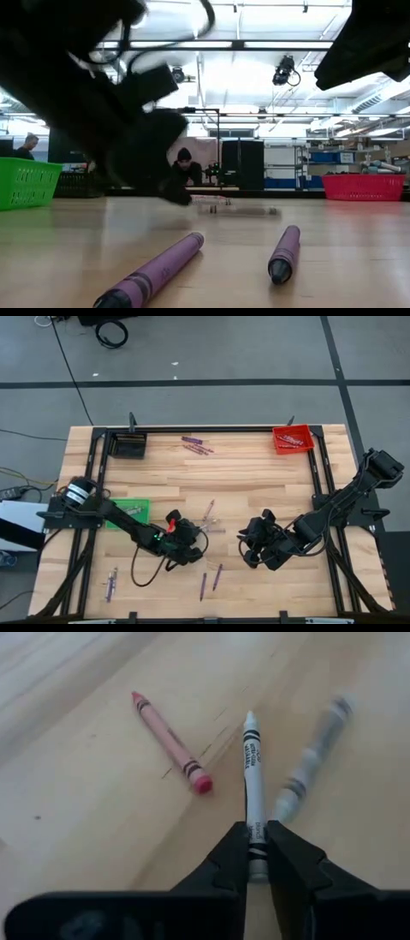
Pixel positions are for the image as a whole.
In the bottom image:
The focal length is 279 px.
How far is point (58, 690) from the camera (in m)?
0.194
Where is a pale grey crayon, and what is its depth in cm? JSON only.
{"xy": [310, 760], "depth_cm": 14.2}
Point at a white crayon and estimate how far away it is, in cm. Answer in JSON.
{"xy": [255, 769], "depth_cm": 12.9}
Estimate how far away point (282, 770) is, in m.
0.142
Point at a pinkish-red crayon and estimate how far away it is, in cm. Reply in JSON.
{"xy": [169, 737], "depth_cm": 15.5}
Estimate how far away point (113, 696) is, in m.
0.185
